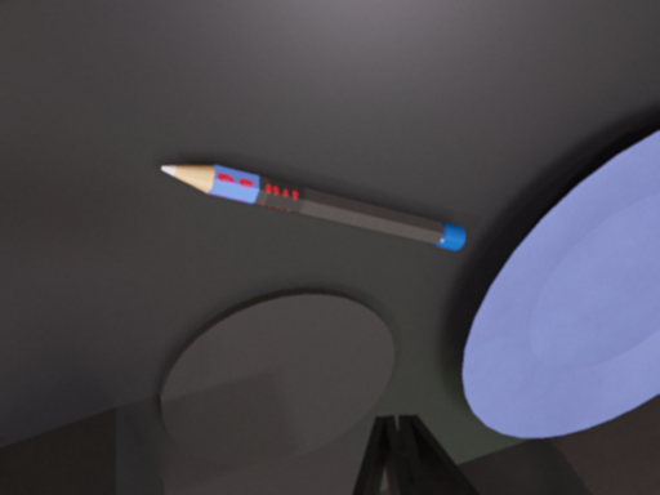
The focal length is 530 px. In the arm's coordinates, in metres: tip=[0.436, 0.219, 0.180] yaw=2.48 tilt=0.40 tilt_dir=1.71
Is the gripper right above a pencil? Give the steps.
Pencil: at (317, 204)
Spot straight below the gripper: (274, 197)
Offset right in the image ≈ 0.014 m
Offset up in the image ≈ -0.005 m
Image right, in the arm's axes = (cos(yaw), sin(yaw)) = (cos(2.48), sin(2.48)) = (-0.789, 0.614)
Image up, in the arm's axes = (-sin(yaw), cos(yaw)) = (-0.614, -0.789)
Move = offset right * image right + offset up * image up = 0.014 * (-0.789, 0.614) + (-0.005) * (-0.614, -0.789) = (-0.008, 0.013) m
New position = tip + move = (0.436, 0.219) + (-0.008, 0.013) = (0.428, 0.232) m
Distance to move = sqrt((-0.008)^2 + 0.013^2) = 0.015 m
Lined up (within 0.02 m)? 0.015 < 0.02, so yes
